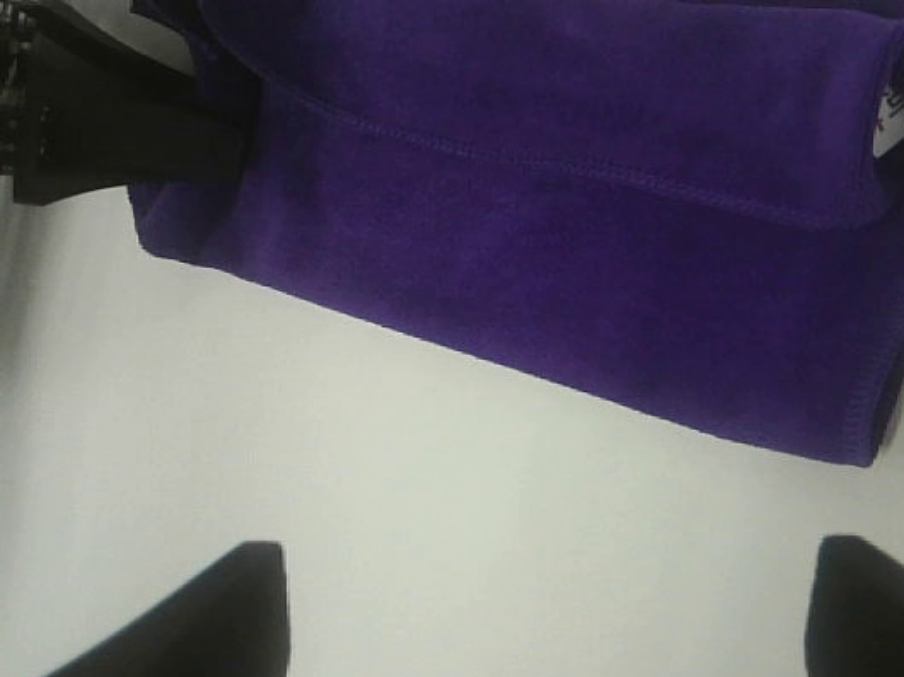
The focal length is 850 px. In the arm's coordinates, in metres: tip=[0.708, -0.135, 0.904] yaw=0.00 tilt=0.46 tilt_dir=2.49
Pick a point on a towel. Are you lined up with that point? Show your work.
Towel: at (562, 222)
Spot straight below the gripper: (722, 438)
Gap right in the picture: about -0.055 m
Gap up in the picture: about 0.069 m
Picture right, in the arm's axes = (cos(yaw), sin(yaw)) = (cos(0.00), sin(0.00)) = (1.000, 0.000)
Picture up, in the arm's axes = (-sin(yaw), cos(yaw)) = (0.000, 1.000)
Move = gap right * picture right + gap up * picture up = -0.055 * (1.000, 0.000) + 0.069 * (0.000, 1.000) = (-0.055, 0.069) m
Goal = tip + move = (0.708, -0.135) + (-0.055, 0.069) = (0.653, -0.066) m
Distance to move = sqrt((-0.055)^2 + 0.069^2) = 0.088 m
Lined up (within 0.02 m)? 0.088 >= 0.02, so no
